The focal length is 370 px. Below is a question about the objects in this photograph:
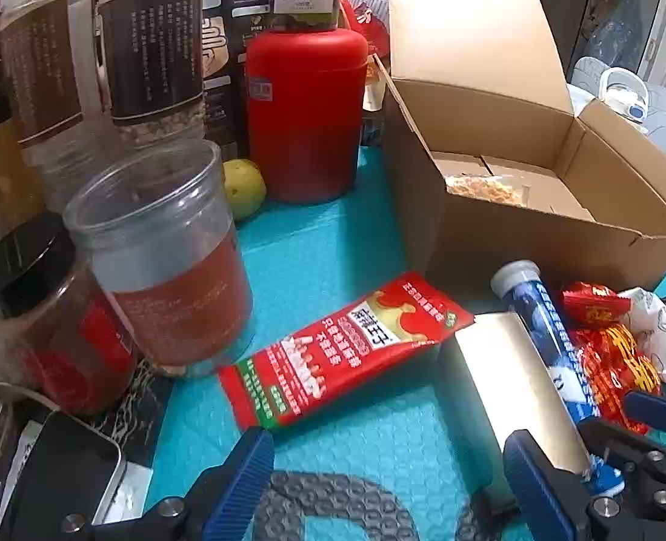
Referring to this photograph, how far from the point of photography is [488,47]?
36.0 centimetres

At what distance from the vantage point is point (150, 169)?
0.17m

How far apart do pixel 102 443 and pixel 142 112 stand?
0.17m

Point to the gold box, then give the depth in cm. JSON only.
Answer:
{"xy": [514, 389], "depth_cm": 15.5}

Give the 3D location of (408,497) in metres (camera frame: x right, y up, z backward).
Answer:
(0.033, -0.106, -0.149)

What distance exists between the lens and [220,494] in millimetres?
75

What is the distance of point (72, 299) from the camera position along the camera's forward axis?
148mm

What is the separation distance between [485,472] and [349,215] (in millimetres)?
232

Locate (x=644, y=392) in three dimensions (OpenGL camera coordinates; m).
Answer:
(0.165, -0.059, -0.138)

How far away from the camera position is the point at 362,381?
174mm

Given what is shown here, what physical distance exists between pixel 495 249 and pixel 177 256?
17.4cm

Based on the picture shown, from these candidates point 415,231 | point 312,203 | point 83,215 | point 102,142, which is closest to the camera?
point 83,215

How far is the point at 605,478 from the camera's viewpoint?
0.12 metres

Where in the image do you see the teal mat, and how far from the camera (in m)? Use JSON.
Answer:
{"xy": [326, 262], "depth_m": 0.274}

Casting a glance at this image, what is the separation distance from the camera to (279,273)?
0.872 feet

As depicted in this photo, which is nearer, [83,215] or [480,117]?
[83,215]

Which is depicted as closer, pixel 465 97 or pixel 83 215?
pixel 83 215

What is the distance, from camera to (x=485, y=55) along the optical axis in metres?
0.36

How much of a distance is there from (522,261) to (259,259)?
184mm
